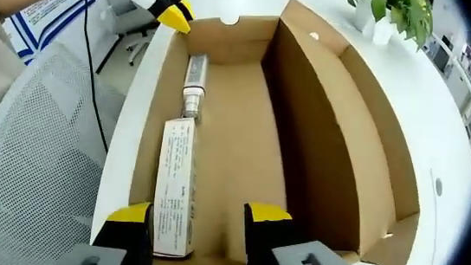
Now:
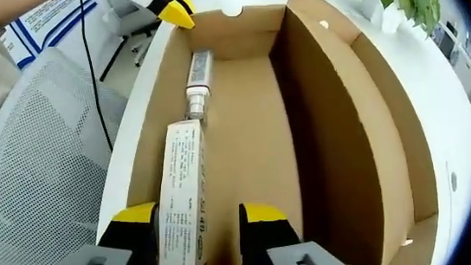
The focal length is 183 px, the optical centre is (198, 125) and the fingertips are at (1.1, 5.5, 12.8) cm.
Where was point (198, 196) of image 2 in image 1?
[190, 186]
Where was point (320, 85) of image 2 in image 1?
[305, 91]
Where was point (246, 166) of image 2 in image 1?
[235, 162]
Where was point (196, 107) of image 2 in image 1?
[191, 106]
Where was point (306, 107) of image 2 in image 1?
[292, 111]
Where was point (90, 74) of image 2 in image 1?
[89, 71]
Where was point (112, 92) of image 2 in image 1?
[110, 88]
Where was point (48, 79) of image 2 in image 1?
[51, 72]
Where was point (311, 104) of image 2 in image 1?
[296, 108]
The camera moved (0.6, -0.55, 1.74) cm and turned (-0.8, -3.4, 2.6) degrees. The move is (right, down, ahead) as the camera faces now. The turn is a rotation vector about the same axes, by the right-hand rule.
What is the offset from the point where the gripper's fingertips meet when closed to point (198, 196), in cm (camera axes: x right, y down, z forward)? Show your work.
In image 1: (190, 186)
Lens distortion: too large to triangulate
Depth by eye ≈ 11.6 cm
Right of the camera ≈ 0.0 cm
Down from the camera ≈ 4.8 cm
From the fingertips = (right, down, depth) - fingertips = (0.0, 4.8, 11.6) - (1.1, 5.5, 12.8) = (-1.1, -0.7, -1.2) cm
Between the fingers? yes
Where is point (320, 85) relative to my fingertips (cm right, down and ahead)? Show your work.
In image 1: (305, 91)
Lens distortion: too large to triangulate
Depth by eye ≈ 14.0 cm
Right of the camera ≈ 11.4 cm
Down from the camera ≈ -3.7 cm
From the fingertips = (right, down, depth) - fingertips = (11.4, -3.7, 14.0) - (1.1, 5.5, 12.8) = (10.3, -9.2, 1.2) cm
Between the fingers? no
